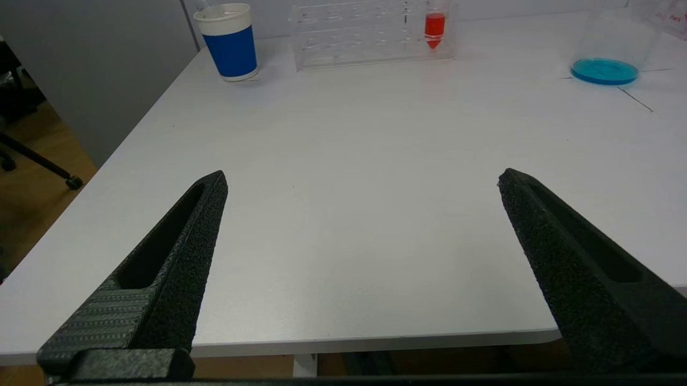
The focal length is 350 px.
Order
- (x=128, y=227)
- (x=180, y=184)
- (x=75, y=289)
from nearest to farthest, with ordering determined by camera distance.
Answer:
(x=75, y=289), (x=128, y=227), (x=180, y=184)

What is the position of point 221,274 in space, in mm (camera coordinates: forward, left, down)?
(262, 90, 64)

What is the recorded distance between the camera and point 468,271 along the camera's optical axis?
245mm

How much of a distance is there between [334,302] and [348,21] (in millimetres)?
556

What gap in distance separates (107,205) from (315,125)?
0.229m

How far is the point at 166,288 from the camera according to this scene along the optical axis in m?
0.076

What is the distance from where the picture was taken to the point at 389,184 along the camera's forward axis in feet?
1.044

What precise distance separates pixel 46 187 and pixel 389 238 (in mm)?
2030

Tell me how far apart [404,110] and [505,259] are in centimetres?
22.5

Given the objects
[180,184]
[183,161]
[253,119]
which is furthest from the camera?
[253,119]

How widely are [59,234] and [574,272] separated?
1.269 feet

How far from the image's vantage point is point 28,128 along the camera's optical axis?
204.6 cm

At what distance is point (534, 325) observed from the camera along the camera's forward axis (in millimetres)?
211

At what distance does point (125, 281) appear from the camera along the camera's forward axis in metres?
0.076

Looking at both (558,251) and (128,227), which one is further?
(128,227)

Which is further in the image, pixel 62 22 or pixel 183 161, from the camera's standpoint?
pixel 62 22

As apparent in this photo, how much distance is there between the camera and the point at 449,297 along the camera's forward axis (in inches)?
9.08

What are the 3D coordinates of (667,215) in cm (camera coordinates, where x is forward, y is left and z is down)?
(26.3, -25.1, 1.9)

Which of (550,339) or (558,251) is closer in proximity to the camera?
(558,251)

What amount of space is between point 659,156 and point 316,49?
45.4cm

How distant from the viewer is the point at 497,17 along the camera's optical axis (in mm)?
637

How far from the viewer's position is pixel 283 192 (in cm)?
32.4

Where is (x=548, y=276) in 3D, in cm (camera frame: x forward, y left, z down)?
(9.2, -5.6, 2.3)
